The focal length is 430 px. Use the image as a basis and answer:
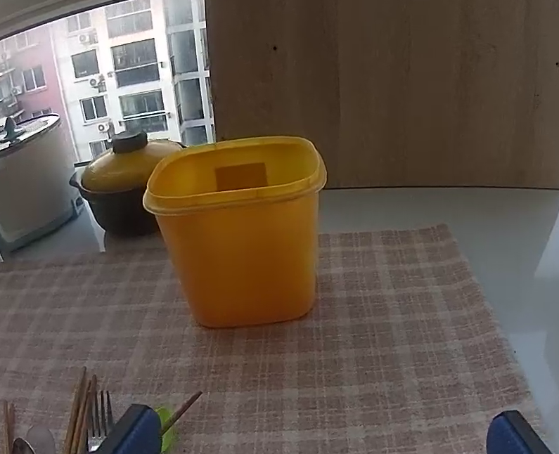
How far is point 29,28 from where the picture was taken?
611 mm

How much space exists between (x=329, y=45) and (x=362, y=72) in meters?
0.058

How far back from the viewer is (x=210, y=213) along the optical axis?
0.318 meters

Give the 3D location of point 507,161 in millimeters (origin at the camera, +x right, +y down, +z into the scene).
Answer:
(344, -110, 594)

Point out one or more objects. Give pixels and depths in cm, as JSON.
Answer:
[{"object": "utensils", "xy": [85, 417], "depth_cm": 31.0}, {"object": "yellow container", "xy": [247, 249], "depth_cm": 33.9}]

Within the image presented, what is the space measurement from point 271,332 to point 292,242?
96mm

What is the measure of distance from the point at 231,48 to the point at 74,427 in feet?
1.580

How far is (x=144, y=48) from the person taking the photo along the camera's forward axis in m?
0.660

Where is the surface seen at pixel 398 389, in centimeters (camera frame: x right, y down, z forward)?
(9.4, 12.9, 31.7)

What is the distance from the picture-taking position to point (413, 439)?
0.904 ft

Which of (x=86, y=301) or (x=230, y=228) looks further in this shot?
(x=86, y=301)

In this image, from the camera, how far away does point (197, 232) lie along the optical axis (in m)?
0.328

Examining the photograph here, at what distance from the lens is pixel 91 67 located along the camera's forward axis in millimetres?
671

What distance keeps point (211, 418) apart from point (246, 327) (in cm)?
10.3

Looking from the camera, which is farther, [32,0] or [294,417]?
[32,0]

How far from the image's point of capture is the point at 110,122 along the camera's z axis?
2.373ft

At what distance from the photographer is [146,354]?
0.374 meters

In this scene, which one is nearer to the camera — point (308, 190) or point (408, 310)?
point (308, 190)
